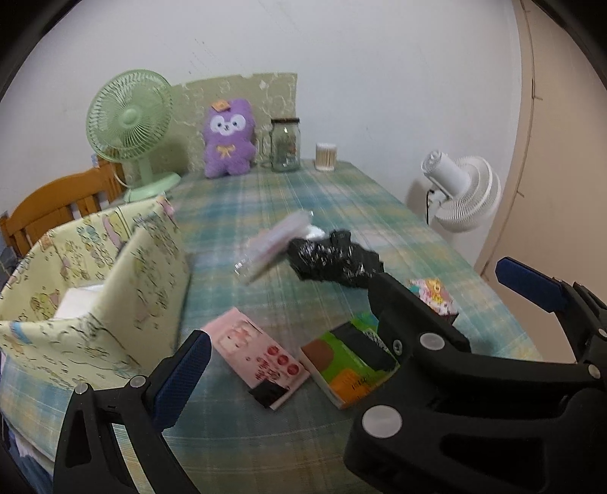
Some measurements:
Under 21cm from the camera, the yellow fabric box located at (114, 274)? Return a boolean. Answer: True
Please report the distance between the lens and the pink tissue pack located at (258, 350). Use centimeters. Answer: 16.9cm.
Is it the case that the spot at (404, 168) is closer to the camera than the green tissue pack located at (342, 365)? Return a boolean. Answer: False
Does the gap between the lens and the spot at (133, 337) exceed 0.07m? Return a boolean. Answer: True
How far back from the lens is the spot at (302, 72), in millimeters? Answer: 493mm.
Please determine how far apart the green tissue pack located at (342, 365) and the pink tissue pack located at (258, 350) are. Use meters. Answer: 0.065m.
